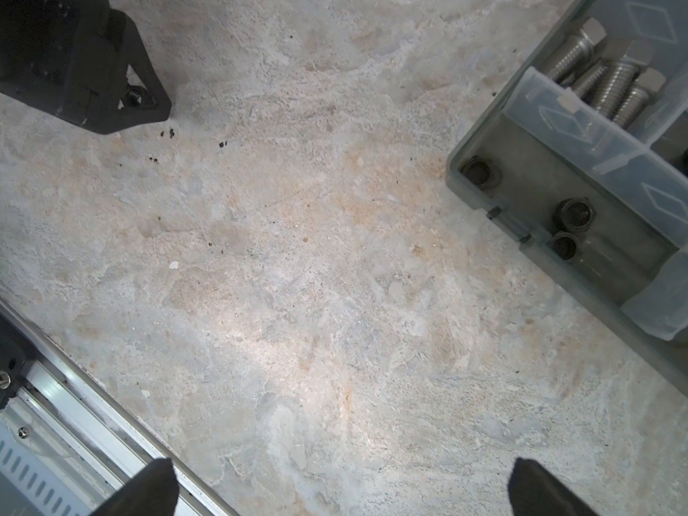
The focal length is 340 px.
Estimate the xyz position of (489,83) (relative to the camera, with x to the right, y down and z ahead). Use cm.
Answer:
(10.3, -11.4, 25.3)

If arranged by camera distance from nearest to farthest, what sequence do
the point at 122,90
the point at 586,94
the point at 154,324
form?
1. the point at 586,94
2. the point at 122,90
3. the point at 154,324

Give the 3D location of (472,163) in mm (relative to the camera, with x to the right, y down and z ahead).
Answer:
(89, -60, 243)

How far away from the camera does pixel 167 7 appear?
0.294m

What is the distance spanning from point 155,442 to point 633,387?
38.1 centimetres

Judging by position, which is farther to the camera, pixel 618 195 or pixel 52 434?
pixel 52 434

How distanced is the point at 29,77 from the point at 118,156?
0.347 feet

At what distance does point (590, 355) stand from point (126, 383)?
14.88 inches

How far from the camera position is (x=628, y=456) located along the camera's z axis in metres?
0.235

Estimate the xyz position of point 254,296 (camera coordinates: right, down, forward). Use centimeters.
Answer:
(-7.4, 3.1, 28.0)

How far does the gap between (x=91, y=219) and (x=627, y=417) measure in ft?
1.479

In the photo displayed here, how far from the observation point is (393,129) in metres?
0.264

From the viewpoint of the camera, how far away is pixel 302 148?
27.5 cm

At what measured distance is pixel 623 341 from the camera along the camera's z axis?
22.3 centimetres

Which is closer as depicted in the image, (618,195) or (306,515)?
(618,195)

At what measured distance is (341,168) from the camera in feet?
0.885

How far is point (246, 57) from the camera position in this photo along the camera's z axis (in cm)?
28.3

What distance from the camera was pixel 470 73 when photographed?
0.837 ft

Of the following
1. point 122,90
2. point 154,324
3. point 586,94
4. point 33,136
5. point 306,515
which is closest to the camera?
point 586,94

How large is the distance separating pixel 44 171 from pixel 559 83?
42.2cm

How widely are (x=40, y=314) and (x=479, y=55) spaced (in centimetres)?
42.5

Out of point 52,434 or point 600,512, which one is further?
point 52,434

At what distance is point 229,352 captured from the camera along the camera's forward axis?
28.3cm
